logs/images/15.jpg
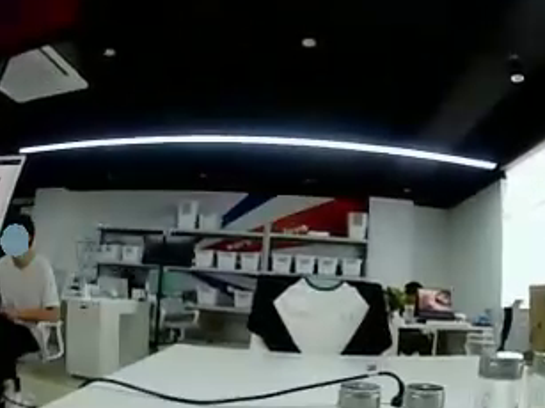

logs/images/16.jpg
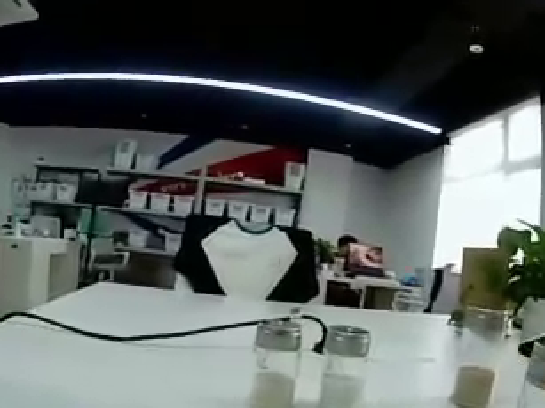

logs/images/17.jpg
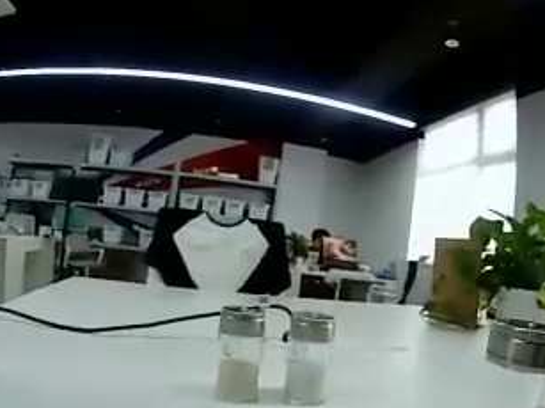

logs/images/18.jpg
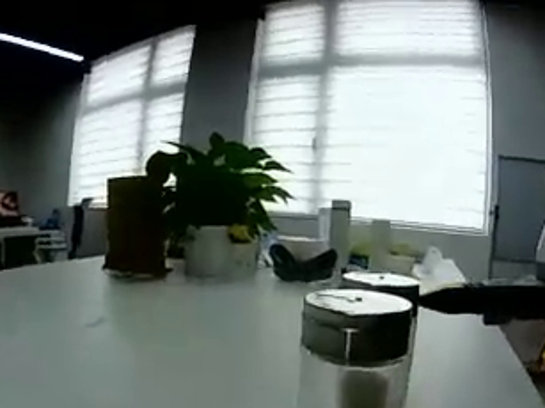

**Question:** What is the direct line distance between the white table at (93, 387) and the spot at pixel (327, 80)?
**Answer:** 8.4 ft

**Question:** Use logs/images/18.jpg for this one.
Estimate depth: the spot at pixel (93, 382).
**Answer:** 1.0 ft

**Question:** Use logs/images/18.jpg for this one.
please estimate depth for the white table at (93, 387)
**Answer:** 0.9 ft

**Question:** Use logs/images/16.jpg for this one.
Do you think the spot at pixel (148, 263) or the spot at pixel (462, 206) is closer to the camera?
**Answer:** the spot at pixel (462, 206)

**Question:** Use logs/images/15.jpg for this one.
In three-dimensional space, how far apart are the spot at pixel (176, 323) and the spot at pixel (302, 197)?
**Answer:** 8.1 ft

